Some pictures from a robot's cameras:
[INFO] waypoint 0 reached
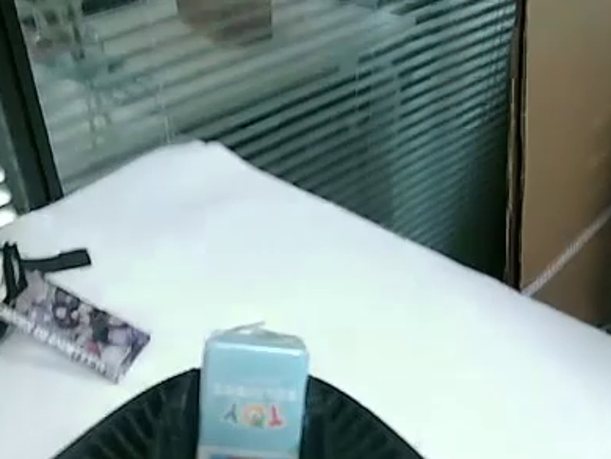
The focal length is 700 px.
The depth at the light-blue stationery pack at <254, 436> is 12.7 centimeters.
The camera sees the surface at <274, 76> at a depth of 85.1 centimeters.
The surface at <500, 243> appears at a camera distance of 132.4 centimeters.
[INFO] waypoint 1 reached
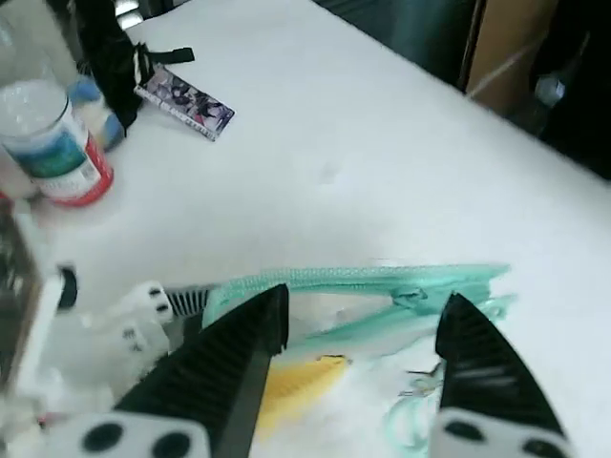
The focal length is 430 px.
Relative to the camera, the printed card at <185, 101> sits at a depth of 48.3 centimeters.
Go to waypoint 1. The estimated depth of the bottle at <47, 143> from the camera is 32.5 centimeters.
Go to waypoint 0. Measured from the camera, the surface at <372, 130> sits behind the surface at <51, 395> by 53.7 centimeters.
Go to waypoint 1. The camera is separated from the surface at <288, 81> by 52.9 centimeters.
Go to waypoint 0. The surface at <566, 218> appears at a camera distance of 122.0 centimeters.
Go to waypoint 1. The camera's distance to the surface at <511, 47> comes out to 114.2 centimeters.
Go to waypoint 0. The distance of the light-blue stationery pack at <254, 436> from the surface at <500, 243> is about 125.2 centimeters.
